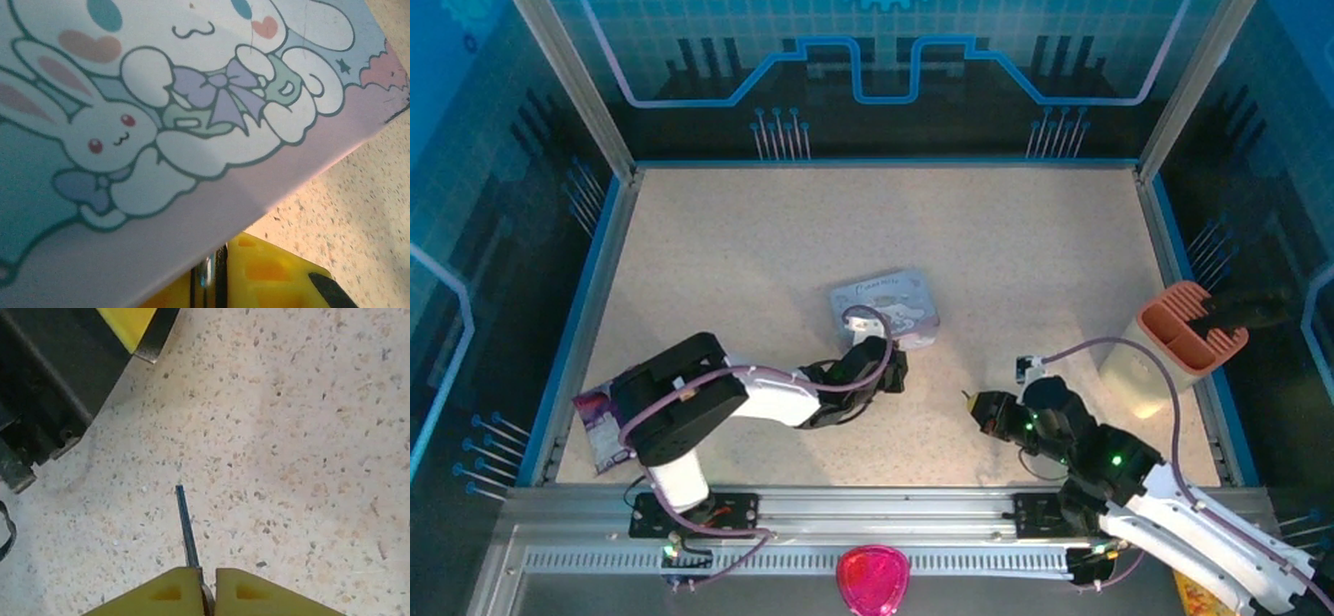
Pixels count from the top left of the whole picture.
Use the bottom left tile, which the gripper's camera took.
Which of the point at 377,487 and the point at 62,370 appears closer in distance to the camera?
the point at 377,487

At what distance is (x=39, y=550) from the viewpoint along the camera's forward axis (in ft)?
1.152

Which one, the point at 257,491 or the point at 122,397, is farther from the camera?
the point at 122,397

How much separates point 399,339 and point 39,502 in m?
0.278

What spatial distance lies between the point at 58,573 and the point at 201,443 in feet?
0.526

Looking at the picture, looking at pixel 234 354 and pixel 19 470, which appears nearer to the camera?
pixel 19 470

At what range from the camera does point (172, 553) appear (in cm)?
24.8

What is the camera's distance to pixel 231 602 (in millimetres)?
78

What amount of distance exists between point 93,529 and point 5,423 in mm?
138

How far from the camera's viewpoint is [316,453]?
188 millimetres

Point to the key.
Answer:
(187, 529)

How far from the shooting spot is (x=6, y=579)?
15.36 inches

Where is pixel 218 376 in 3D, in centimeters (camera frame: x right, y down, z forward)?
(0.7, -4.1, 22.7)

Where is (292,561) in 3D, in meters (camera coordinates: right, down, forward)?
(0.035, 0.039, 0.195)

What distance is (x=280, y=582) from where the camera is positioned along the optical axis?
0.655 ft

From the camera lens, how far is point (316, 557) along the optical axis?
0.617 ft

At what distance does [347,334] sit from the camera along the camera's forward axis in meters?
0.179
